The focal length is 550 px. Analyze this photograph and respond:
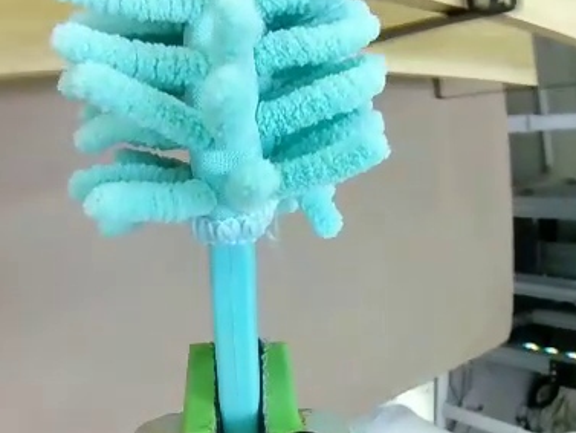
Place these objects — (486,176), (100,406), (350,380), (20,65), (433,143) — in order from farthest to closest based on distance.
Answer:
(486,176)
(433,143)
(350,380)
(100,406)
(20,65)

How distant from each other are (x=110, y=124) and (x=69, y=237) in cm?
38.8

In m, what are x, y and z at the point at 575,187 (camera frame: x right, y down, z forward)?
(1.451, -0.159, 2.554)

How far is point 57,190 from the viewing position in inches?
17.73

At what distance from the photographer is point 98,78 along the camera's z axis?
0.095 m

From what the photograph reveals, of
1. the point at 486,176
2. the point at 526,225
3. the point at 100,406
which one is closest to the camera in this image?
the point at 100,406

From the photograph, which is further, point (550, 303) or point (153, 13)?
point (550, 303)

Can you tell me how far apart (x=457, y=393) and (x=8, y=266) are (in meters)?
2.204

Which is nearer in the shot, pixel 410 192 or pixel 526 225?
pixel 410 192

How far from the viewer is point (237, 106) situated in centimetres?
9.8

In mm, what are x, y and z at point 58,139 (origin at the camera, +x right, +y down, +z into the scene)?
(-196, -68, 449)

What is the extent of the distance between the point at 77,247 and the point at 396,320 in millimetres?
428

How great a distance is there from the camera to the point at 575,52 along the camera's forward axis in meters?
2.864

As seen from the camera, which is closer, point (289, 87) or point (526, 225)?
point (289, 87)

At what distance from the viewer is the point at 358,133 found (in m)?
0.113

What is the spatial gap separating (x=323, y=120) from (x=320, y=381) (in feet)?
1.883

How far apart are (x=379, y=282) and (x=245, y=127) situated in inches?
24.05

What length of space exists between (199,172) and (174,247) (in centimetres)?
42.7

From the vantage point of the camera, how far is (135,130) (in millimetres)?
105

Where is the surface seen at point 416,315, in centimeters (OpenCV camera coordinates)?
(17.7, 13.4, 73.9)

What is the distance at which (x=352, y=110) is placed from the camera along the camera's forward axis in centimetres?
11.3

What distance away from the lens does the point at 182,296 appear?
52.9cm

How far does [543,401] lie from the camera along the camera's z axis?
2588 mm
